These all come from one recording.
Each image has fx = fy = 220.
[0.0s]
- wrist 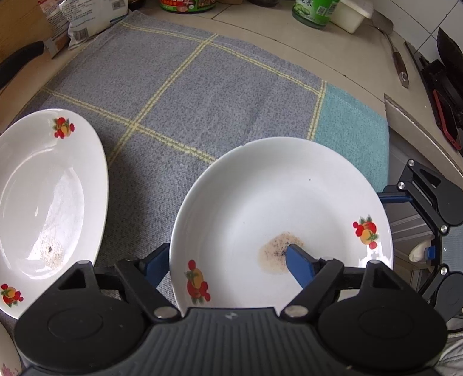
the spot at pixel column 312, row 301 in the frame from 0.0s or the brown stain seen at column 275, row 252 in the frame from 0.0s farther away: The brown stain seen at column 275, row 252 in the frame from 0.0s
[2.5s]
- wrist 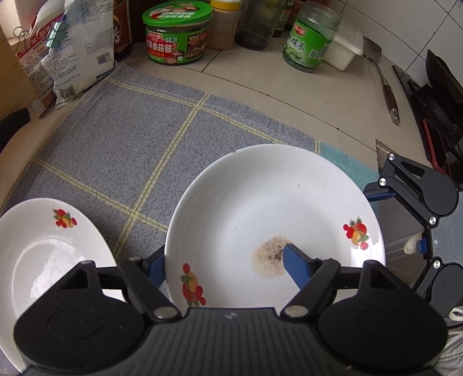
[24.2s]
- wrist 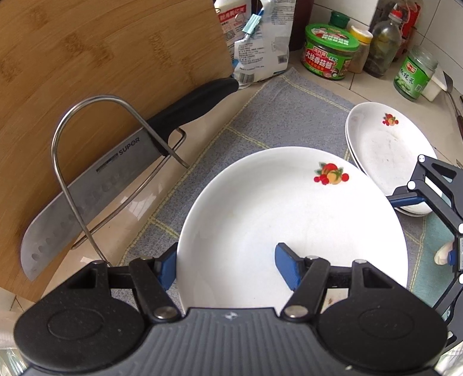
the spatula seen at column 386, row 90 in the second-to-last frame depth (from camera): 38.2 centimeters
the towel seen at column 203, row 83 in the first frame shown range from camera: 21.2 centimeters
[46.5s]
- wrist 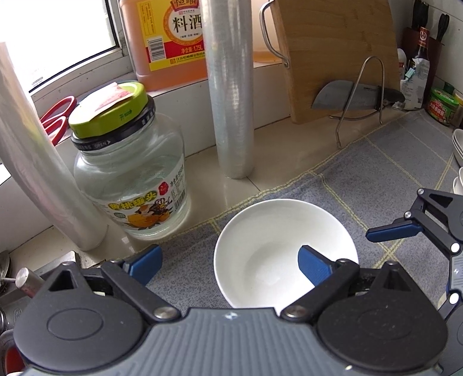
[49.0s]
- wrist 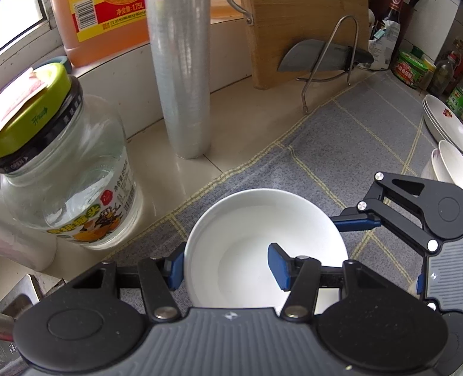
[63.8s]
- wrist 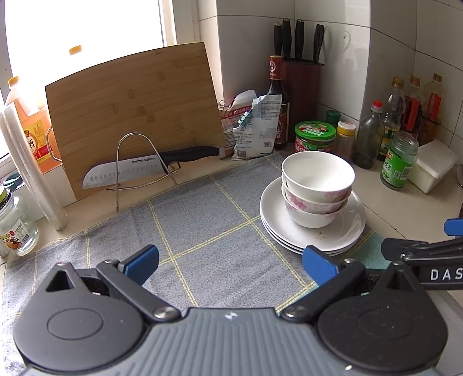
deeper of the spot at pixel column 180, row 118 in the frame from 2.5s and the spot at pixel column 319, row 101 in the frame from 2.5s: The spot at pixel column 319, row 101 in the frame from 2.5s
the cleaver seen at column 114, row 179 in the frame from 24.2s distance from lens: 17.3 centimeters
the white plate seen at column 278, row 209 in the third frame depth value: 16.4 centimeters
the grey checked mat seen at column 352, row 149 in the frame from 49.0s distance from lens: 26.1 centimeters
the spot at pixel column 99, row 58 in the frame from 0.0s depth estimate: 20.8 centimeters
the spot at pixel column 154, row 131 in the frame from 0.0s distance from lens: 18.5 centimeters
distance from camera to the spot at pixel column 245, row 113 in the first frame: 20.6 centimeters
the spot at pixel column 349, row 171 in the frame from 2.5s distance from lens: 26.0 centimeters
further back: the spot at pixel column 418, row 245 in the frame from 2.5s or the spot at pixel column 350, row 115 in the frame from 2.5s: The spot at pixel column 350, row 115 in the frame from 2.5s
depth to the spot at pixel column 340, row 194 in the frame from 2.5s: 17.3 centimeters
